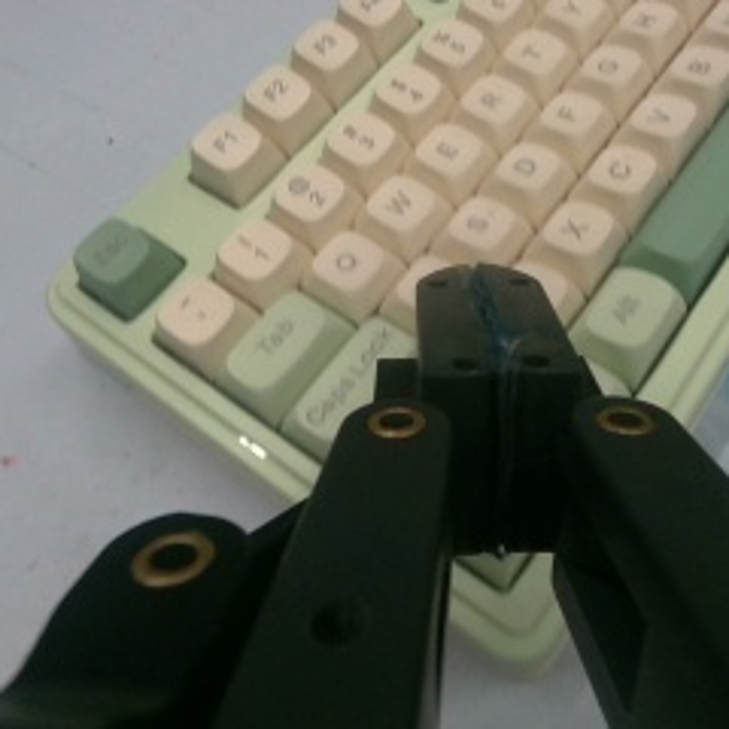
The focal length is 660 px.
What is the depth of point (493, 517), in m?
0.09
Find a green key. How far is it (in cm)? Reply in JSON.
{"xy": [675, 250], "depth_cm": 13.7}
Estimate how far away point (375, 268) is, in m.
0.14
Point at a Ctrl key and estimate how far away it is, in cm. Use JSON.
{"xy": [126, 265], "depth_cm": 14.7}
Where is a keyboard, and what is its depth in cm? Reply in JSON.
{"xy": [599, 144], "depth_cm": 15.6}
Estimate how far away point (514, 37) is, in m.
0.17
